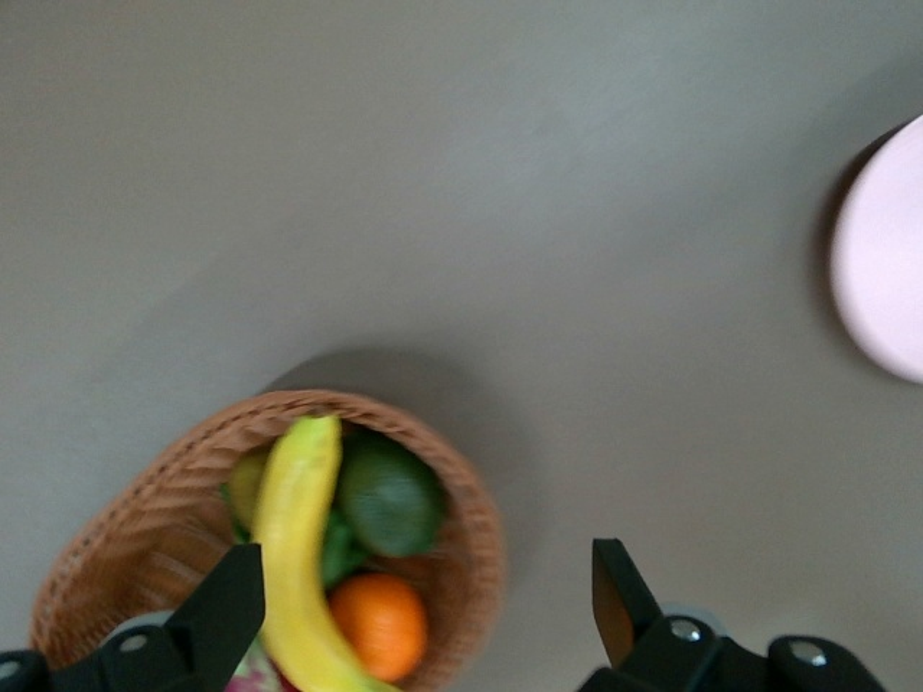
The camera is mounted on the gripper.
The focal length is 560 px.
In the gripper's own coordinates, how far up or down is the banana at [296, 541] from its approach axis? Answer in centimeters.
8 cm down
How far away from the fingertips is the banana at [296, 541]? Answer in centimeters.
20 cm
